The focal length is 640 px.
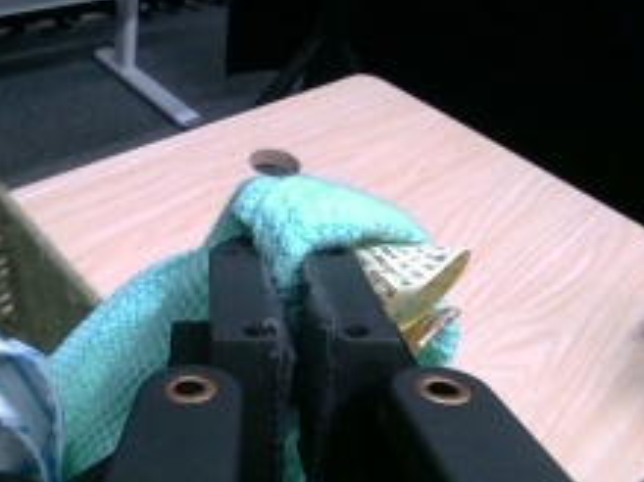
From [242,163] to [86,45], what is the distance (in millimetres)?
1774

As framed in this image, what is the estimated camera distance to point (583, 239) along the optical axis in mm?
634

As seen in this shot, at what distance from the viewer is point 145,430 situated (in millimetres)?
61

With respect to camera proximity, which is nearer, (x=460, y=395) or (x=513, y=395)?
(x=460, y=395)

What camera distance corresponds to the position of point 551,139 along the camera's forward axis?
1495mm

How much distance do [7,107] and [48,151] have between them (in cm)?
25.6

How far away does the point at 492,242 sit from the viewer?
1.956 ft

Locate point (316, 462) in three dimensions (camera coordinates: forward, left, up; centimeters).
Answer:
(8.2, 0.1, -2.8)

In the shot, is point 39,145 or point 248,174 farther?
point 39,145

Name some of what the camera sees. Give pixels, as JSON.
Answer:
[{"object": "teal cloth", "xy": [157, 318]}]

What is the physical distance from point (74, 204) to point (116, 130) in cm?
135.2

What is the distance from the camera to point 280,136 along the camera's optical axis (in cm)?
64.7

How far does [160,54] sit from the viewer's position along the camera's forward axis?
2.172 meters

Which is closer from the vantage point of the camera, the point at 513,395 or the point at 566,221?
the point at 513,395

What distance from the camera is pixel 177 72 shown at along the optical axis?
6.897 ft

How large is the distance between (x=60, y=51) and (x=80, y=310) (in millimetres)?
2014

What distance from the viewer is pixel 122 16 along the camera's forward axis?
1.868 m

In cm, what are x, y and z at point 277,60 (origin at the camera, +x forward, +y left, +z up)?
(186.0, 13.3, 52.7)
